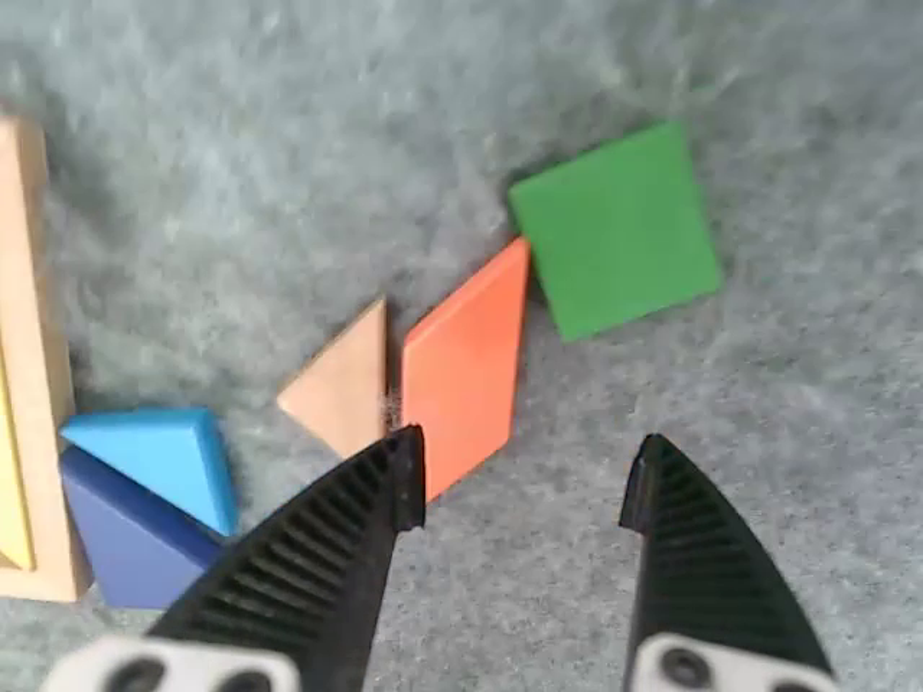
the green square real width: 1.4 inches
dist the orange parallelogram at pixel (465, 368) to the tan triangle at pixel (348, 394): 1.1 inches
the orange parallelogram distance from lens: 5.8 inches
